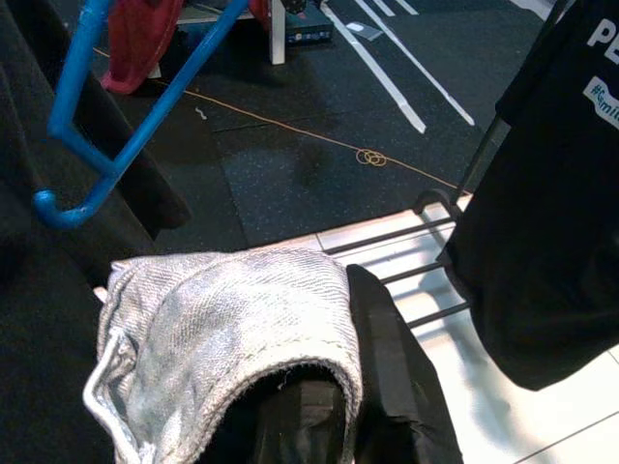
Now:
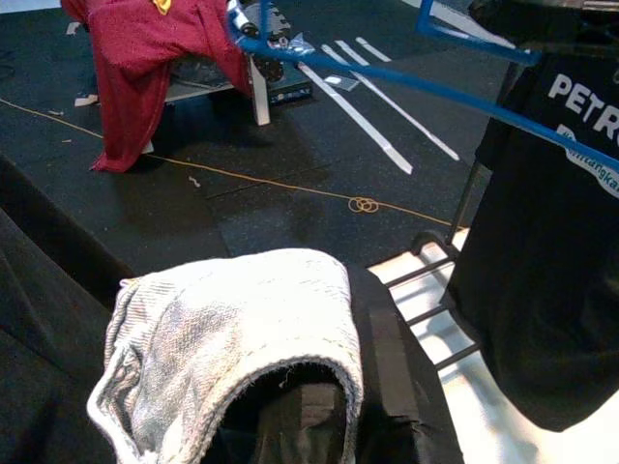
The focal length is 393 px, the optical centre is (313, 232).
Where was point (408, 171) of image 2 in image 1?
[421, 130]
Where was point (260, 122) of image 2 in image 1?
[275, 60]
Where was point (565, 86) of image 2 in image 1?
[607, 33]
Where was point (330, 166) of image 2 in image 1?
[342, 115]
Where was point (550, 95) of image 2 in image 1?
[589, 43]
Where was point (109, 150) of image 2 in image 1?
[114, 69]
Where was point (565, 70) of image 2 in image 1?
[610, 14]
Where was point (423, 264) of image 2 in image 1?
[423, 222]
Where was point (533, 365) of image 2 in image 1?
[522, 326]
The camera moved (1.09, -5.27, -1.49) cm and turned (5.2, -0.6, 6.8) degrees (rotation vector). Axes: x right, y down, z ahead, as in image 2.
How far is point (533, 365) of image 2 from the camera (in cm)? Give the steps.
Same point in image 1: (522, 326)
Lens distortion: small
Without the rotation = (522, 326) rotated by (-5.2, 0.6, -6.8) degrees = (544, 338)
Disparity in y = 338 - 365 = -27 px
Pixels from centre = 338 - 232 = 106 px
Depth = (focal length * move down - pixels from centre * move ahead) / disparity = (393 * (-5.27) - 106 * (-1.49)) / (-27) = (-2071.11 - (-157.94)) / (-27) = -1913.17 / (-27) = 70.9 cm
